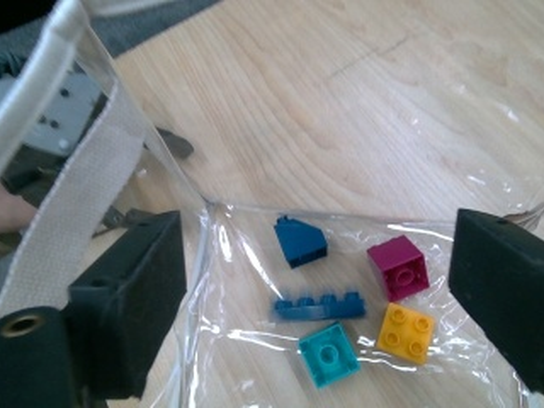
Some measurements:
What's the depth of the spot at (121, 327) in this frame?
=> roughly 6.6 cm
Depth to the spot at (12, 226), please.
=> roughly 29.4 cm
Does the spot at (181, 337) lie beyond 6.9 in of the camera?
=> yes
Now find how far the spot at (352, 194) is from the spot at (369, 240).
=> roughly 4.1 cm
